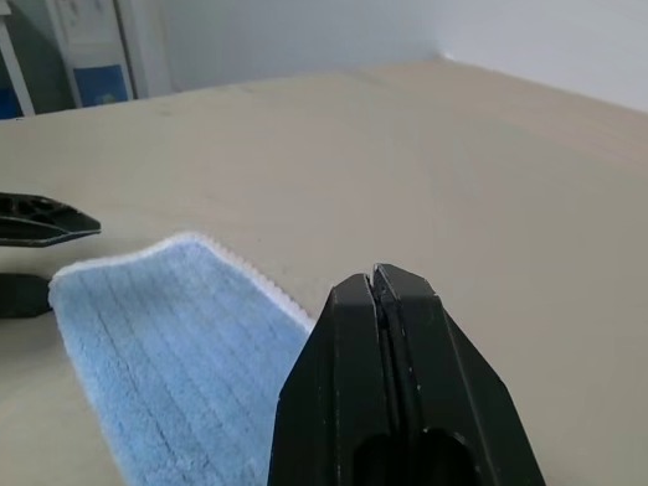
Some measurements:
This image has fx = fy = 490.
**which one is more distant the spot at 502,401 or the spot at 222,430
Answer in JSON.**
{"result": "spot at 222,430"}

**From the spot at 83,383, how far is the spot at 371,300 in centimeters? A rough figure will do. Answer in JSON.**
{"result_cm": 20}

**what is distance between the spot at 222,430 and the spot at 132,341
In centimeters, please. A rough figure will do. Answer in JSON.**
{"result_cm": 8}

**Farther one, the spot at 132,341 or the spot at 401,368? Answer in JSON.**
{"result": "spot at 132,341"}

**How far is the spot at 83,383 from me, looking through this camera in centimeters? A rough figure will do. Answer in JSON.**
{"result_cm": 23}

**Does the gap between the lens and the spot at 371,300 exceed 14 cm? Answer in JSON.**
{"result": false}

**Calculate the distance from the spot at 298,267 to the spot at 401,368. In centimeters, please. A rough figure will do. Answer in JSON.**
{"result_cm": 25}

